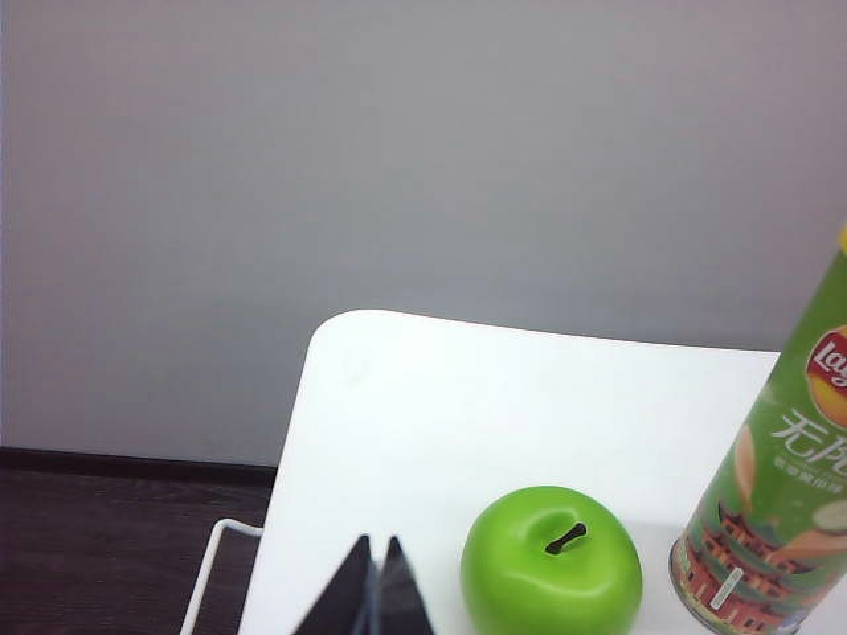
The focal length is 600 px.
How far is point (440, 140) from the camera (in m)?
0.727
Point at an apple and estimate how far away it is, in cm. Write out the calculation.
Position in the image: (551, 568)
Endpoints: (462, 560), (638, 560)
Apparent size = 638 - 462 = 176 px
Physical size ≈ 7.6 cm
Depth = focal length · physical size / apparent size = 600 · 7.6 / 176 = 25.9 cm
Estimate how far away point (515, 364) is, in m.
0.457
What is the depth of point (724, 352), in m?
0.485
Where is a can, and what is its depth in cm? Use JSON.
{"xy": [760, 552], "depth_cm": 26.2}
